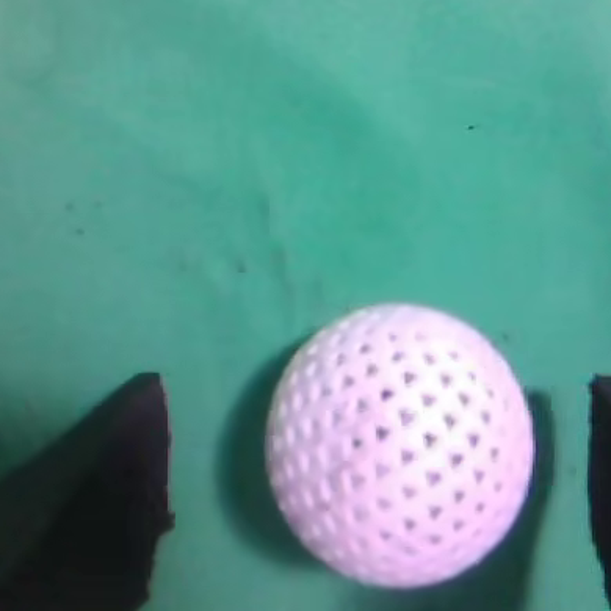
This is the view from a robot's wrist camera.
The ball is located 1.8 centimetres from the end effector's fingertips.
